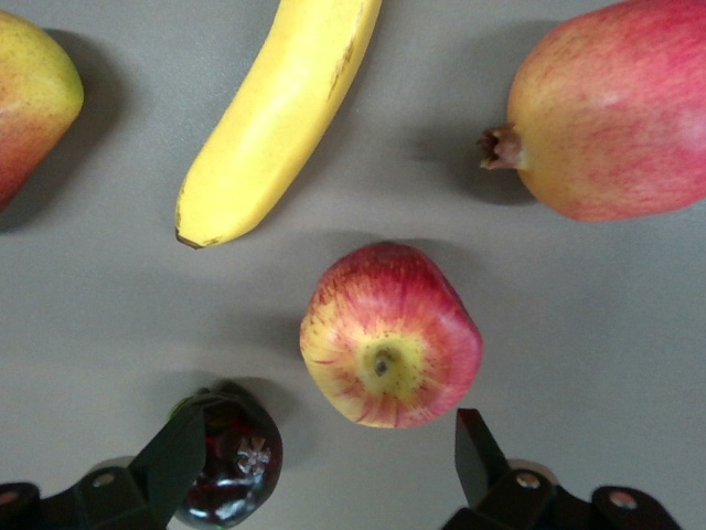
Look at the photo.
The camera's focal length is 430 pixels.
Input: Would the gripper have to move left or right to meet the small dark glossy fruit at (232, 458)?
Output: Left
Input: L/R offset to the pinkish-red round fruit at (619, 109) from the tips?
Output: Right 8.6 centimeters
Input: In gripper-forward terms, how far away is the red-yellow mango-like fruit at (32, 101) from the tips?
Output: Roughly 0.6 centimeters
Input: left/right distance from the fingertips to the long yellow banana at (277, 109)
Output: Left 1.9 centimeters
Input: Left or right: which way must the jaws travel to line up with the red-yellow mango-like fruit at (32, 101)?
Output: Left
